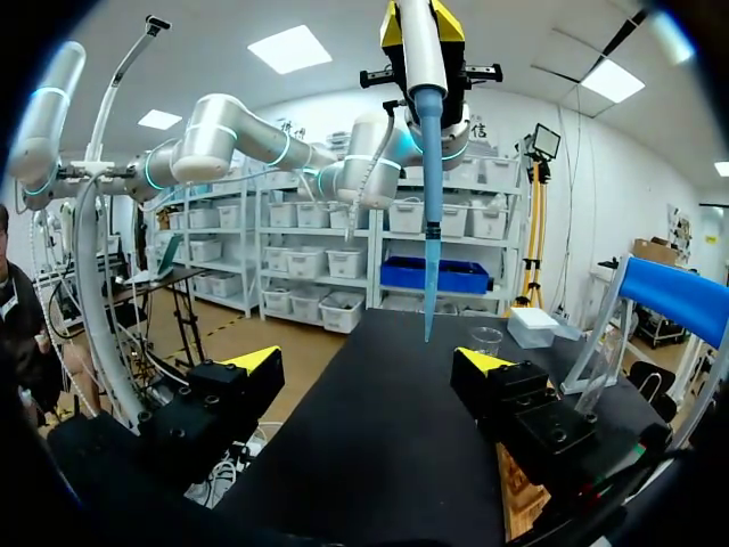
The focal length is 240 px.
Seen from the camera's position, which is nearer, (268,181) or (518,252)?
(518,252)

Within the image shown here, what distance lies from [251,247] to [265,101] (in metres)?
1.96

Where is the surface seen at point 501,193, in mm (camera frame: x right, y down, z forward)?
(952, -527, 1487)

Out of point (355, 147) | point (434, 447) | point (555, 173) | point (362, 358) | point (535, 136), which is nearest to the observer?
point (434, 447)

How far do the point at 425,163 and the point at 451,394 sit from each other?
383 millimetres

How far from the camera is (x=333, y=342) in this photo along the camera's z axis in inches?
77.63

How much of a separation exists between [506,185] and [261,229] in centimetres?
221.5

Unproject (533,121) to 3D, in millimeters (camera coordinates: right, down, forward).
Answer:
(1782, -1572, 1793)

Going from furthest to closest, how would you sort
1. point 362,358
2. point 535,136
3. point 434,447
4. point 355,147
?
point 535,136, point 362,358, point 355,147, point 434,447

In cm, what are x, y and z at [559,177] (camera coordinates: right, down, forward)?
(201.5, -94.3, 181.6)

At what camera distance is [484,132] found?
1978mm

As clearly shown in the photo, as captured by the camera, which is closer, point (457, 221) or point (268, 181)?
point (457, 221)

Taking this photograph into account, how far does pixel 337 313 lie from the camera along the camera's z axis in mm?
1929

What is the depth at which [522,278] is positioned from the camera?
5.428ft

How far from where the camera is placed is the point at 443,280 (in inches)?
68.66

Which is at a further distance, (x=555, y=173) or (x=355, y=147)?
(x=555, y=173)

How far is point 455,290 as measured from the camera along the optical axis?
1738mm

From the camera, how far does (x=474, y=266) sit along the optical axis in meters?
2.12

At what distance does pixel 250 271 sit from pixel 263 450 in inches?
102.75

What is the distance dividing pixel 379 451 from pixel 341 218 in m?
1.88

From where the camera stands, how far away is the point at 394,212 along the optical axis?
1.76m

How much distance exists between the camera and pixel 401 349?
525 mm

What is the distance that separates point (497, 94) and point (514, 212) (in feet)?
4.54
